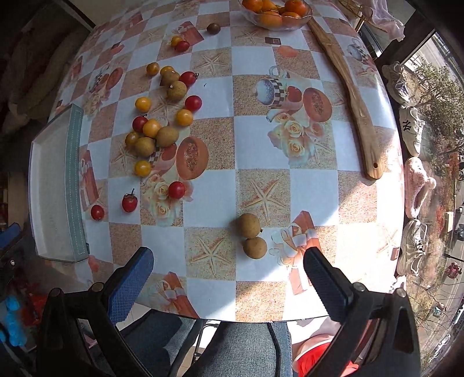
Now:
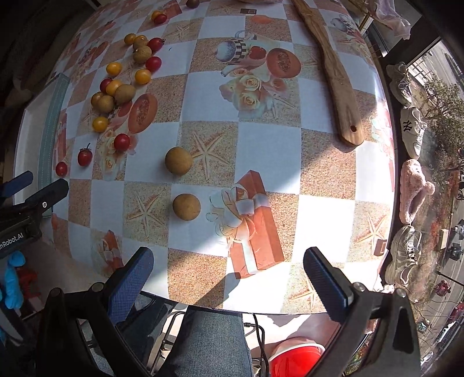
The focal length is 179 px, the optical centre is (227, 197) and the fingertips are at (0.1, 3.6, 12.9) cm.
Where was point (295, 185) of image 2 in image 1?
[335, 218]
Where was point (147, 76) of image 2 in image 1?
[190, 117]
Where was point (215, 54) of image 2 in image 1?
[256, 95]
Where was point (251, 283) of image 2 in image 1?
[305, 296]
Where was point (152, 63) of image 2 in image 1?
[192, 103]
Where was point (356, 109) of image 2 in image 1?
[377, 146]
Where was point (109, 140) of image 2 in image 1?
[157, 185]
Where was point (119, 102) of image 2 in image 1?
[161, 144]
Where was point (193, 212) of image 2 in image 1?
[263, 252]
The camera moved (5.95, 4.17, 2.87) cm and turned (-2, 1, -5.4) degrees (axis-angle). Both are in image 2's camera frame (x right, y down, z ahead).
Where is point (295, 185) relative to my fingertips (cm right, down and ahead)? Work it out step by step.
Match in image 1: (335, 218)
Lens distortion: too large to triangulate
Depth ≈ 16.0 cm
Right of the camera ≈ 6.4 cm
Down from the camera ≈ -1.2 cm
Offset = (right, down, depth) - fingertips = (6.4, -1.2, 16.0) - (0.1, 3.6, 12.9) = (6.3, -4.8, 3.1) cm
Between the fingers? no
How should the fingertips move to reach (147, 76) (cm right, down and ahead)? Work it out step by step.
Match in image 1: (190, 117)
Lens distortion: too large to triangulate
Depth ≈ 16.5 cm
Right of the camera ≈ -9.8 cm
Down from the camera ≈ -14.9 cm
Offset = (right, down, depth) - fingertips = (-9.8, -14.9, 16.5) - (0.1, 3.6, 12.9) = (-9.9, -18.5, 3.6) cm
Between the fingers? no
